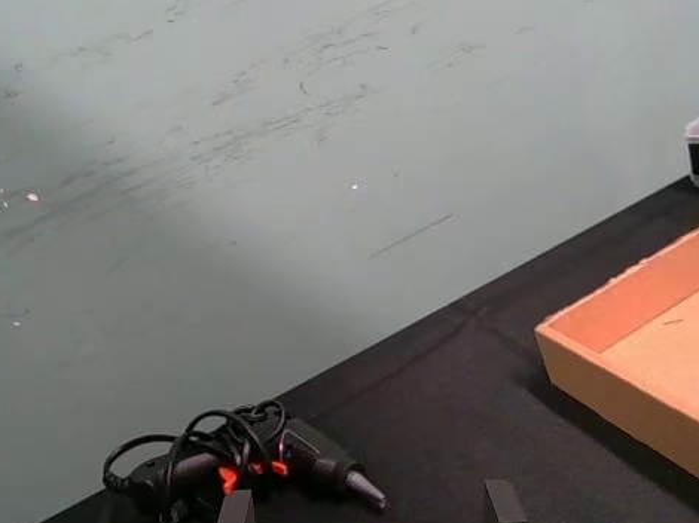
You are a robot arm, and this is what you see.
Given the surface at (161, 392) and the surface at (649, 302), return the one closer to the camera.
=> The surface at (649, 302)
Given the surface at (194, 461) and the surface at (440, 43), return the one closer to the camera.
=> The surface at (194, 461)
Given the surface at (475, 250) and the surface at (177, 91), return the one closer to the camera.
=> The surface at (177, 91)
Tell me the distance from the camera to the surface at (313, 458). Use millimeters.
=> Approx. 322 millimeters
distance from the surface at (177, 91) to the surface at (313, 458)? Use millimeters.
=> Approx. 443 millimeters
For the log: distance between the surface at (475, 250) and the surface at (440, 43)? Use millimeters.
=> Approx. 265 millimeters
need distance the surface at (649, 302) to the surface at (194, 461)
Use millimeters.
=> Approx. 284 millimeters
